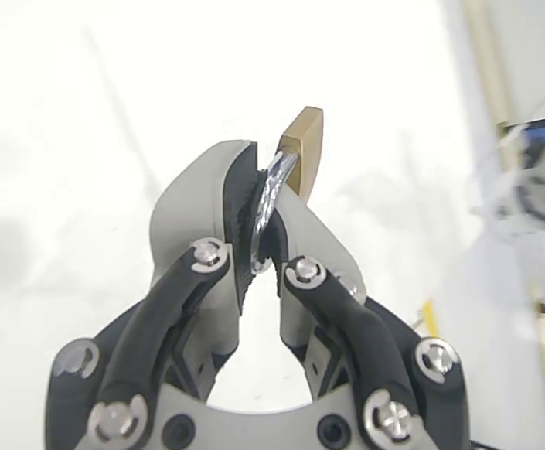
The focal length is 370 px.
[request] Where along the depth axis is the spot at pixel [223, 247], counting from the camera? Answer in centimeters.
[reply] 9.5
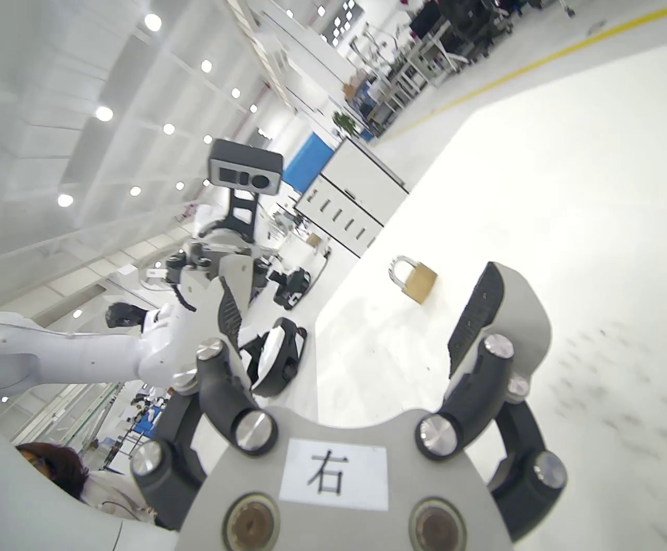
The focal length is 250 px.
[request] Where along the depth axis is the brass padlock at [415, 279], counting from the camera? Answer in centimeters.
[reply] 30.8
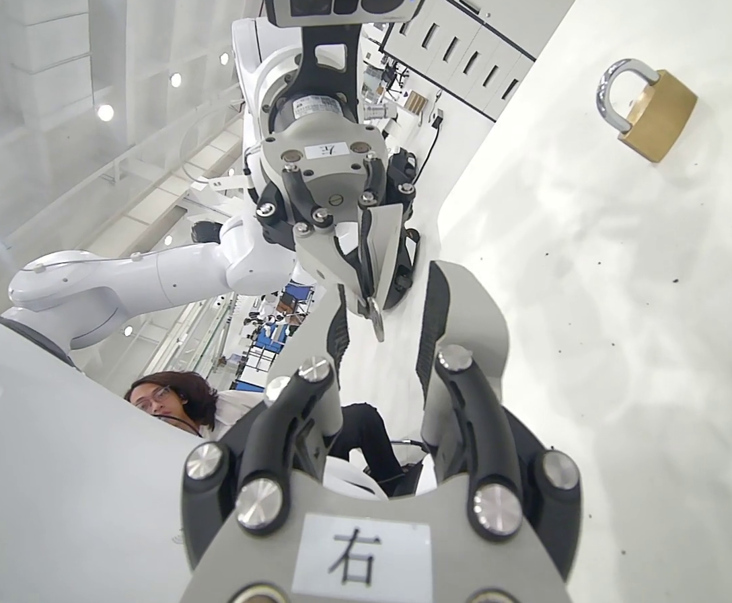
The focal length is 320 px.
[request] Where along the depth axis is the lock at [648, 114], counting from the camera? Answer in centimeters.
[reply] 17.5
